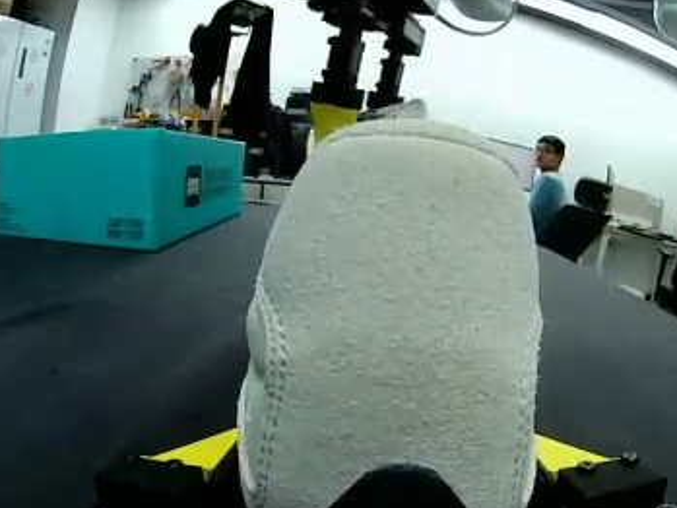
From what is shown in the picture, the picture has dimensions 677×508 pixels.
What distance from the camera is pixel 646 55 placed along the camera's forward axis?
2703 mm

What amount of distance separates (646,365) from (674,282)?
2.585 meters

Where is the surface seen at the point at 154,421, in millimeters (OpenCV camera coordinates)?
(-85, 73, 160)

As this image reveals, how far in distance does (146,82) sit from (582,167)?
3.853 metres

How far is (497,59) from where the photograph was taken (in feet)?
9.456

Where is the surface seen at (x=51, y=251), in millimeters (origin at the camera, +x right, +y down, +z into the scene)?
(-340, -9, 397)

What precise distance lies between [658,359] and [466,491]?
333 millimetres

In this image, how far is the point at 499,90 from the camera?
115.47 inches

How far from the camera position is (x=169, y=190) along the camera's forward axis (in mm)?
462

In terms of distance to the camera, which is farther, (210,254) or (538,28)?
(538,28)

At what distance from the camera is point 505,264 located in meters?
0.073

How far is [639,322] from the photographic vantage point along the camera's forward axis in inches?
14.31

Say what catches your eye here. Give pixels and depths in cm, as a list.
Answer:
- shoe (388, 289): 7.2 cm

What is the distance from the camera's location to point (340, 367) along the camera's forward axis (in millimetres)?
70

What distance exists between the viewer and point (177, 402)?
17.8 cm

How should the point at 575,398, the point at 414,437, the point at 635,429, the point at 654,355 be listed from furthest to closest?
1. the point at 654,355
2. the point at 575,398
3. the point at 635,429
4. the point at 414,437

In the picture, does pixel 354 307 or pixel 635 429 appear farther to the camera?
pixel 635 429

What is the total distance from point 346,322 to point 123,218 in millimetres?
442
